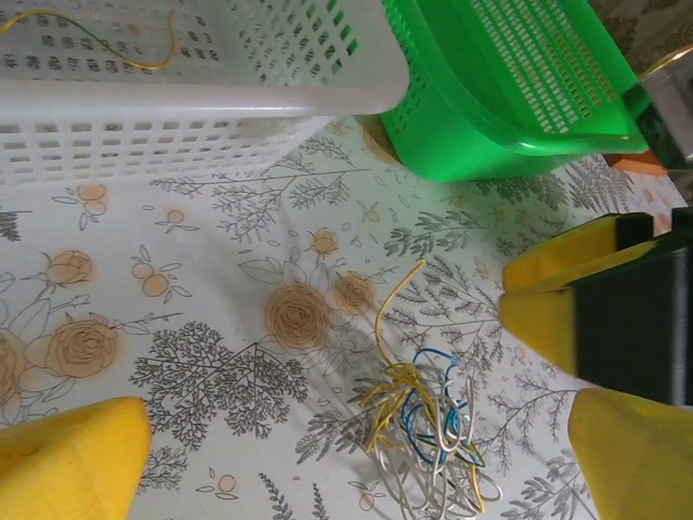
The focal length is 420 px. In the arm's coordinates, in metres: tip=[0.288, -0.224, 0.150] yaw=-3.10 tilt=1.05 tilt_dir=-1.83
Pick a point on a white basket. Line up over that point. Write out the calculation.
White basket: at (261, 73)
Going straight down, the gripper lands at: (228, 461)
Error right in the image: about -0.016 m, after correcting for the viewing angle (in raw pixels, the point is right of the landing spot)
Error up in the image: about 0.231 m
Image right, in the arm's axes = (cos(yaw), sin(yaw)) = (cos(-3.10), sin(-3.10)) = (-0.999, -0.042)
Image up, in the arm's axes = (-sin(yaw), cos(yaw)) = (0.042, -0.999)
Move = error right * image right + error up * image up = -0.016 * (-0.999, -0.042) + 0.231 * (0.042, -0.999) = (0.026, -0.230) m
Goal = tip + move = (0.288, -0.224) + (0.026, -0.230) = (0.314, -0.454) m
Length of the move = sqrt(0.026^2 + (-0.230)^2) = 0.231 m
Lined up before the move (within 0.02 m)? 0.231 >= 0.02, so no
